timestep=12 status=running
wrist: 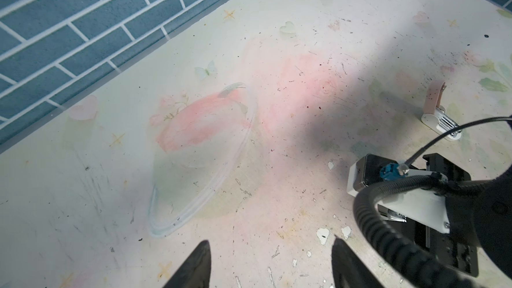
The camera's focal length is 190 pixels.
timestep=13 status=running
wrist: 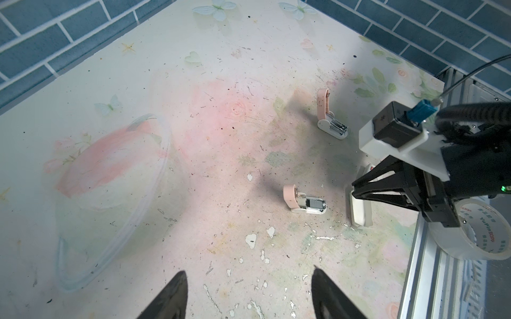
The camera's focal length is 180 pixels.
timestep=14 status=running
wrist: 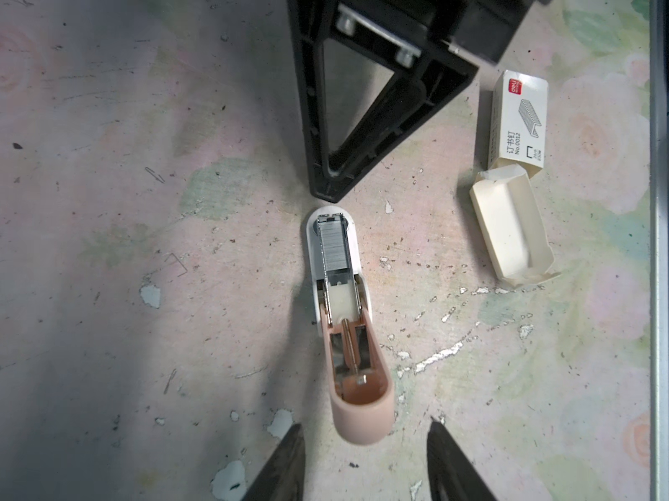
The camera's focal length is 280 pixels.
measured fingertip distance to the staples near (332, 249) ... 3.1 inches
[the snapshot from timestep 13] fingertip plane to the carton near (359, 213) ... 7.6 inches
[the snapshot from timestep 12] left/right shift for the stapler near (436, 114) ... Right by 11.1 inches
